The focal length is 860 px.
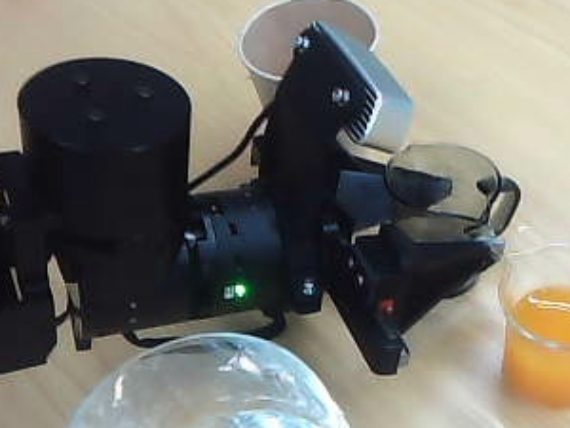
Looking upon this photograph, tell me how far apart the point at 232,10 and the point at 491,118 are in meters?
0.219

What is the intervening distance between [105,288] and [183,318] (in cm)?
4.2

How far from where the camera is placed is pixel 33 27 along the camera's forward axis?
664mm

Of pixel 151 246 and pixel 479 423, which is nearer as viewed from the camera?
pixel 151 246

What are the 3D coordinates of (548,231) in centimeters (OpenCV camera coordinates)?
(14.8, 0.9, 47.3)

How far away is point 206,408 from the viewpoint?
0.717 feet

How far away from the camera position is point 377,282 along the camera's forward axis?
357mm

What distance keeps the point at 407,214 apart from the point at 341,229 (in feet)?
0.162

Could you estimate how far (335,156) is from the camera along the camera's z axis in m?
0.359

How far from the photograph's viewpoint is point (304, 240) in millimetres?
376

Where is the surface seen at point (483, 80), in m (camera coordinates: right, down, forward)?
(0.131, -0.088, 0.564)

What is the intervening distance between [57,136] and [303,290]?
12.7cm

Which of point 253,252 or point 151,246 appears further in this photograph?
point 253,252

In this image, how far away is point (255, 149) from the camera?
1.500ft

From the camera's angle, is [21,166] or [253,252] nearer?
[21,166]

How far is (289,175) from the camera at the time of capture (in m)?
0.375

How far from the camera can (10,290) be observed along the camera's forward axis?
12.79 inches
